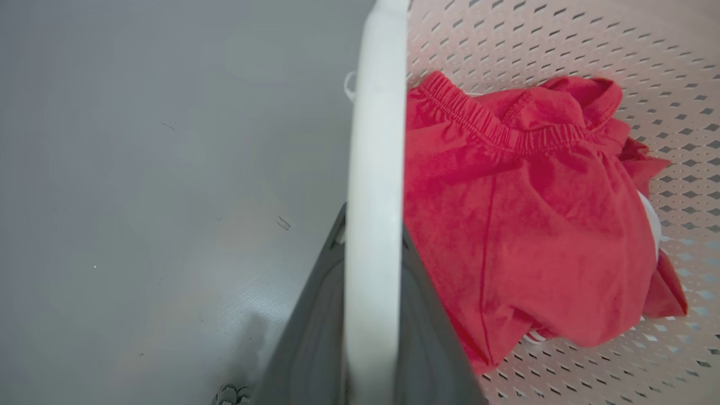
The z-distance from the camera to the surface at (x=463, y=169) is 5.9 in.
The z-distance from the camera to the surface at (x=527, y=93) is 6.0 in.
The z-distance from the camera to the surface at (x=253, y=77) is 7.7 in.
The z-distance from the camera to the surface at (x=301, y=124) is 7.9 in.
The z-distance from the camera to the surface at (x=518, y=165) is 5.8 in.
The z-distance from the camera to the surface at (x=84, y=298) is 7.3 in.
